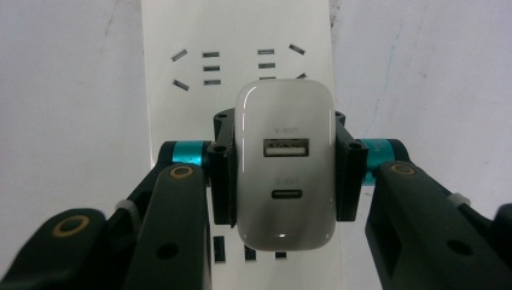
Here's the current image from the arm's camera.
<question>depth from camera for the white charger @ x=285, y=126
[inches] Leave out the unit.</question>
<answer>3.4</answer>
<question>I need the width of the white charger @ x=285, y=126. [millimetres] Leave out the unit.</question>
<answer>32</answer>
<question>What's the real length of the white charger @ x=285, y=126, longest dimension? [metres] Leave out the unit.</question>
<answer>0.058</answer>
